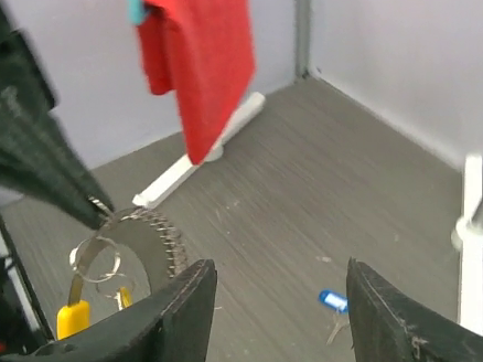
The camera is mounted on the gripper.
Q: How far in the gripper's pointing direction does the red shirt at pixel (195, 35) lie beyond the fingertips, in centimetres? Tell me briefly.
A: About 40.1 cm along the axis.
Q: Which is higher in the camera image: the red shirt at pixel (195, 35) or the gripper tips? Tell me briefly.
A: The red shirt at pixel (195, 35) is higher in the camera image.
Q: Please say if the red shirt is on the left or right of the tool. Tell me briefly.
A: My answer: left.
